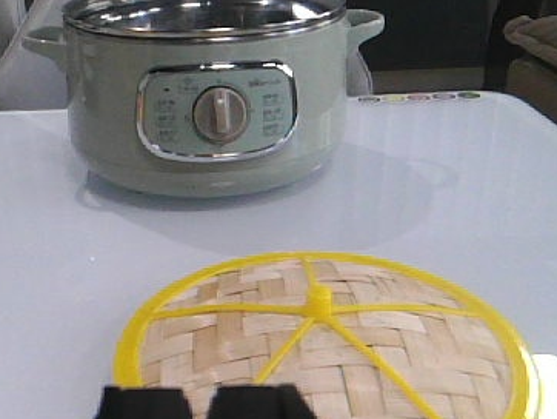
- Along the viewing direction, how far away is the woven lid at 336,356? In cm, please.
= 37.2
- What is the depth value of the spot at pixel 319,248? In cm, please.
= 55.6
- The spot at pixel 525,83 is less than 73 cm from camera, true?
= No.
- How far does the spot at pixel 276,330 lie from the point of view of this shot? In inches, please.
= 15.4
